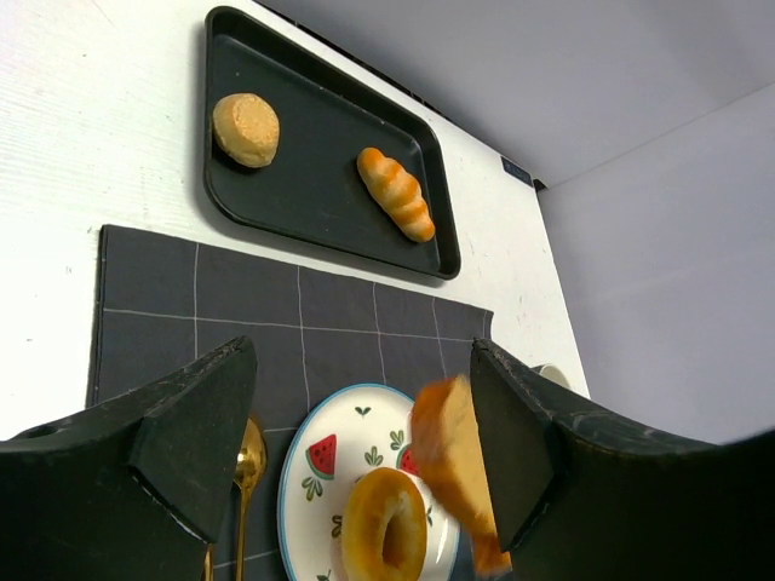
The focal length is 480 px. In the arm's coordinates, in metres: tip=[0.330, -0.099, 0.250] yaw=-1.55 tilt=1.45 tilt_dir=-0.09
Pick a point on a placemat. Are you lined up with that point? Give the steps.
Placemat: pixel (176, 297)
Where the gripper would land if lowered straight down: (113, 453)
Error right in the picture ≈ 0.012 m
Error up in the picture ≈ 0.116 m
Picture right, in the arm's axes = (cos(yaw), sin(yaw)) = (cos(-1.55), sin(-1.55)) = (0.021, -1.000)
Picture up, in the arm's axes = (-sin(yaw), cos(yaw)) = (1.000, 0.021)
Move = error right · picture right + error up · picture up = 0.012 · (0.021, -1.000) + 0.116 · (1.000, 0.021) = (0.116, -0.010) m
Goal = tip + move = (0.330, -0.099) + (0.116, -0.010) = (0.446, -0.109) m
Length of the move = √(0.116² + (-0.010)²) = 0.116 m
Lined up (within 0.02 m)? 0.116 ≥ 0.02, so no
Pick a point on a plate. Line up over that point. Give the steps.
Plate: pixel (354, 435)
Where the gripper would land if lowered straight down: (113, 453)
Error right in the picture ≈ 0.191 m
Error up in the picture ≈ 0.044 m
Picture right, in the arm's axes = (cos(yaw), sin(yaw)) = (cos(-1.55), sin(-1.55)) = (0.021, -1.000)
Picture up, in the arm's axes = (-sin(yaw), cos(yaw)) = (1.000, 0.021)
Move = error right · picture right + error up · picture up = 0.191 · (0.021, -1.000) + 0.044 · (1.000, 0.021) = (0.048, -0.190) m
Goal = tip + move = (0.330, -0.099) + (0.048, -0.190) = (0.378, -0.289) m
Length of the move = √(0.048² + (-0.190)²) = 0.196 m
Lined up before the move (within 0.02 m)? 0.196 ≥ 0.02, so no
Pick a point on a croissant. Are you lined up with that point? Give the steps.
Croissant: pixel (394, 188)
Where the gripper would land if lowered straight down: (113, 453)
Error right in the picture ≈ 0.207 m
Error up in the picture ≈ 0.322 m
Picture right, in the arm's axes = (cos(yaw), sin(yaw)) = (cos(-1.55), sin(-1.55)) = (0.021, -1.000)
Picture up, in the arm's axes = (-sin(yaw), cos(yaw)) = (1.000, 0.021)
Move = error right · picture right + error up · picture up = 0.207 · (0.021, -1.000) + 0.322 · (1.000, 0.021) = (0.326, -0.200) m
Goal = tip + move = (0.330, -0.099) + (0.326, -0.200) = (0.656, -0.299) m
Length of the move = √(0.326² + (-0.200)²) = 0.382 m
Lined up (within 0.02 m)? 0.382 ≥ 0.02, so no
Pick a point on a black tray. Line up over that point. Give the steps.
Black tray: pixel (310, 196)
Where the gripper would land if lowered straight down: (113, 453)
Error right in the picture ≈ 0.116 m
Error up in the picture ≈ 0.274 m
Picture right, in the arm's axes = (cos(yaw), sin(yaw)) = (cos(-1.55), sin(-1.55)) = (0.021, -1.000)
Picture up, in the arm's axes = (-sin(yaw), cos(yaw)) = (1.000, 0.021)
Move = error right · picture right + error up · picture up = 0.116 · (0.021, -1.000) + 0.274 · (1.000, 0.021) = (0.276, -0.110) m
Goal = tip + move = (0.330, -0.099) + (0.276, -0.110) = (0.606, -0.209) m
Length of the move = √(0.276² + (-0.110)²) = 0.297 m
Lined up before the move (within 0.02 m)? 0.297 ≥ 0.02, so no
